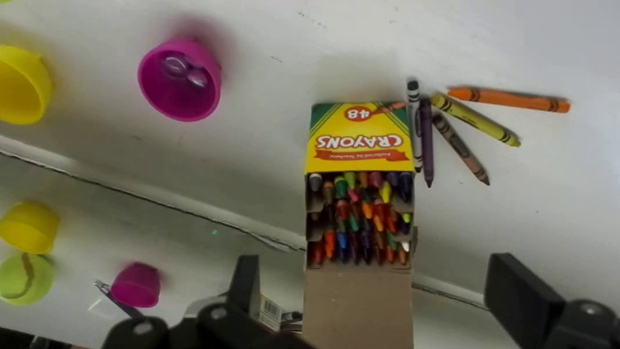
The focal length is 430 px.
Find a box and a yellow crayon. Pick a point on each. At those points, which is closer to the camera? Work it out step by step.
Box: pixel (358, 324), depth ≈ 28.5 cm
Yellow crayon: pixel (443, 102), depth ≈ 32.2 cm
Comparison: 28.5 < 32.2
Closer to the camera: box
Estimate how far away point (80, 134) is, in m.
0.385
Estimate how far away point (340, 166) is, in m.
0.285
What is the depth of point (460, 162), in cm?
37.0
